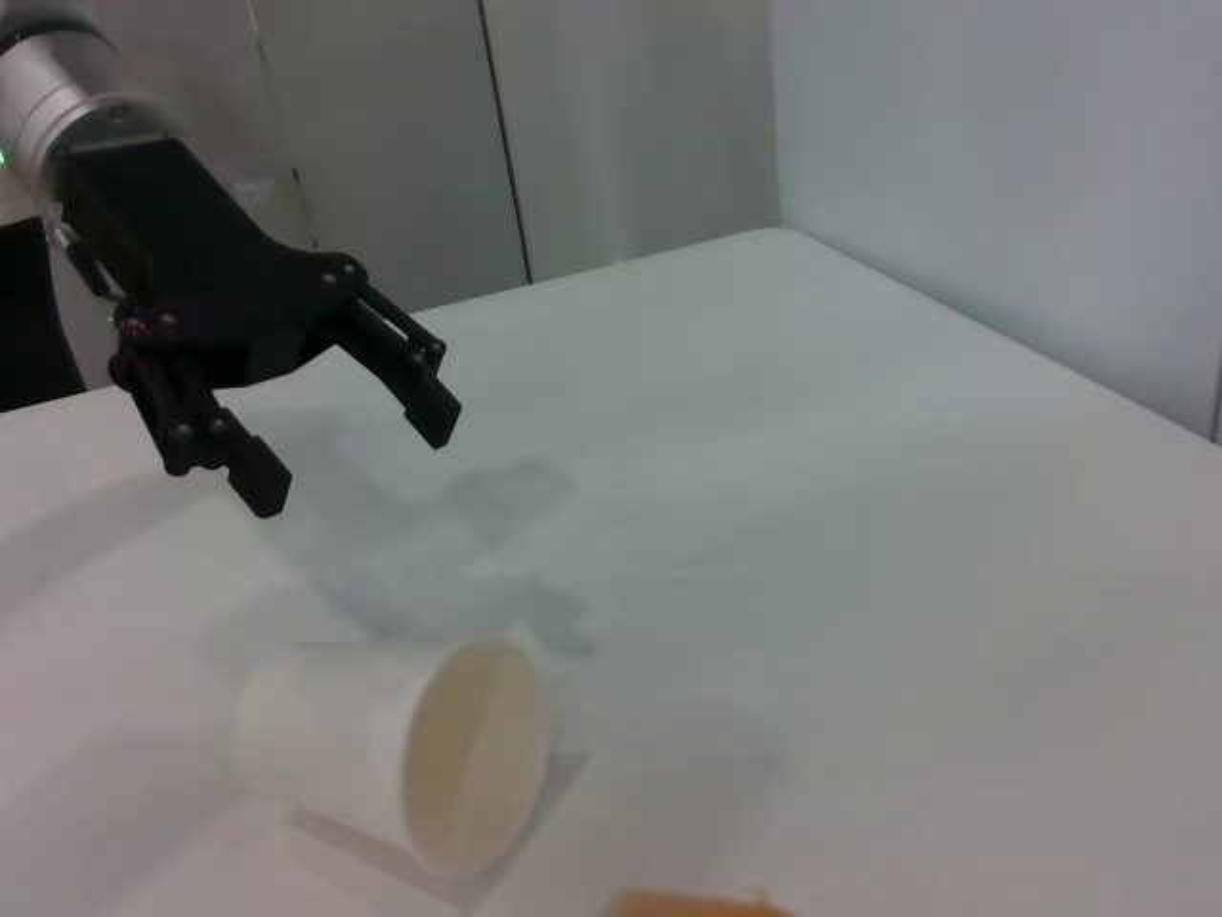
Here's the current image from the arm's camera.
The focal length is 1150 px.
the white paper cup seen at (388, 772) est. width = 6.1 cm.
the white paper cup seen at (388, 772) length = 10.4 cm.
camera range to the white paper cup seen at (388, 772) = 33.8 cm.
